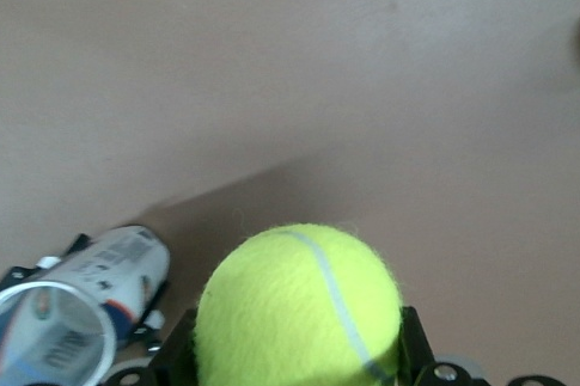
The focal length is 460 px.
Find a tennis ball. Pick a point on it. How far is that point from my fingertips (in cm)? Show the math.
Where the fingertips would meet: at (300, 325), depth ~ 16.4 cm
Tennis ball: at (298, 335), depth ~ 12.4 cm
Ahead = object depth - fingertip depth = 12.4 - 16.4 = -4.0 cm
Right of the fingertips ~ 0.2 cm
Down from the fingertips ~ -1.2 cm
Distance = sqrt(ahead**2 + right**2 + down**2) = sqrt((-4.0)**2 + 0.2**2 + (-1.2)**2) = 4.2 cm
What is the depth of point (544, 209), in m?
0.474
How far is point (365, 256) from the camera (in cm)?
15.3
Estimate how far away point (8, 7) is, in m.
0.421
